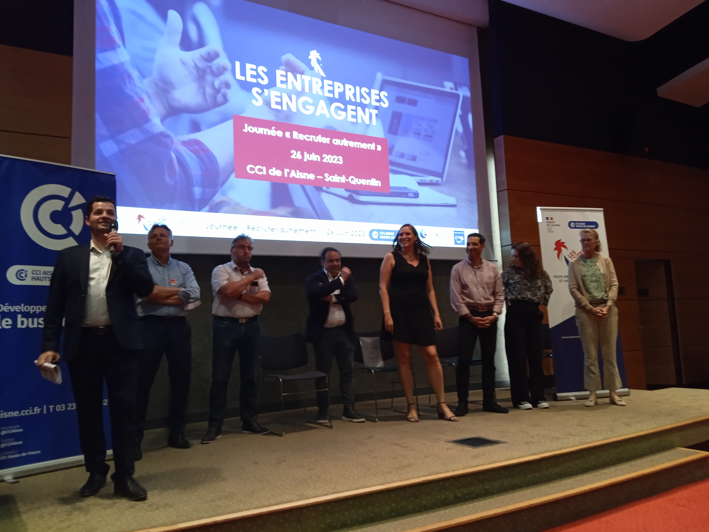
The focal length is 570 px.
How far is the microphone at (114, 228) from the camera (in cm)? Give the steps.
Edges: (115, 220), (111, 247)
Real span across the view ≈ 16.0 cm
Span in the image = √((115 − 111)² + (247 − 220)²) = 27 px
Distance from the camera = focal length × real span / span in the image = 570 × 16.0 / 27 = 337.8 cm
